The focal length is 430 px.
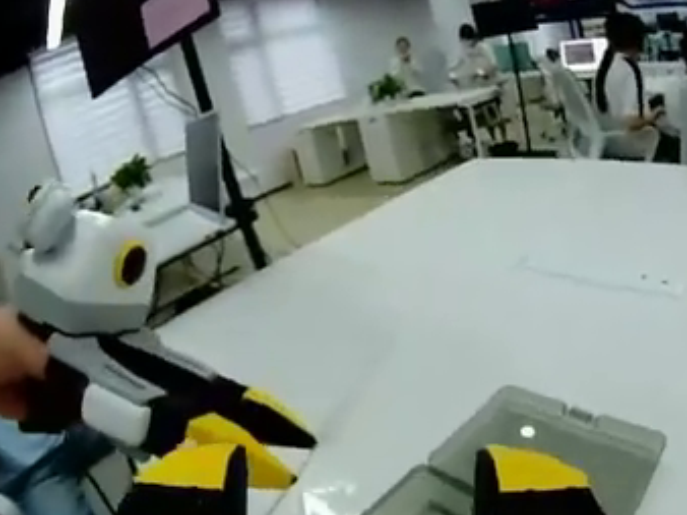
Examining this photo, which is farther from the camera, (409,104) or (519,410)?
(409,104)

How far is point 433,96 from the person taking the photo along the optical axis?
161.15 inches

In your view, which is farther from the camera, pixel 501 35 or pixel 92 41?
pixel 501 35

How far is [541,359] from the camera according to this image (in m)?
0.42

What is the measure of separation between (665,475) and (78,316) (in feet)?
1.35

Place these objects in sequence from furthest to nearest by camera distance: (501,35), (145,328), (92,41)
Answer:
(501,35) → (92,41) → (145,328)

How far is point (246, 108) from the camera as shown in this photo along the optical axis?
5030 millimetres

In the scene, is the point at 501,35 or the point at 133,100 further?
the point at 133,100

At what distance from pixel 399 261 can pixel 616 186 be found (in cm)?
51.9

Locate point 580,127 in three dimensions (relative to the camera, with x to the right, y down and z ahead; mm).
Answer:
(1210, -673, 1902)

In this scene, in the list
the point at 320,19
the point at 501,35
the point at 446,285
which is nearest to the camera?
the point at 446,285

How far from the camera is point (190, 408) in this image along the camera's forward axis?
17.3 centimetres

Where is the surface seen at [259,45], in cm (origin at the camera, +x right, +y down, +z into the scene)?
(-110.7, -272.0, 501.1)

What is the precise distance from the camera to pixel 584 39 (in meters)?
2.16

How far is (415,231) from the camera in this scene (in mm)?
866

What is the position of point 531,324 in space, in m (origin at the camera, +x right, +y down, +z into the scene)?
(0.224, 0.080, 0.477)

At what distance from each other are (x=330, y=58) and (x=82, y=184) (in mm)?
3645

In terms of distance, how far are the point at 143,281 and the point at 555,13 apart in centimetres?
280.6

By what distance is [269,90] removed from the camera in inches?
202.65

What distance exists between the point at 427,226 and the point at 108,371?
756mm

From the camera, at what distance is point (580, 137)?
194.6 cm

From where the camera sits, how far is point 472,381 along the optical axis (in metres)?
0.42

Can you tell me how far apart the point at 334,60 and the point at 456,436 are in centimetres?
603.8
